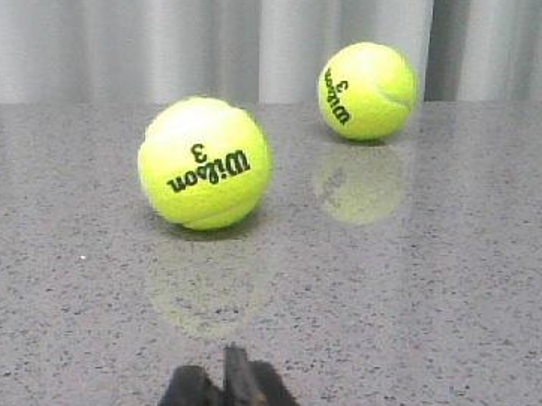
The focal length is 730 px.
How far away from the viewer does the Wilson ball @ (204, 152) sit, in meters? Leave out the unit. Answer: 0.36
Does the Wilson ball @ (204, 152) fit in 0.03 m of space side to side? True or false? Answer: False
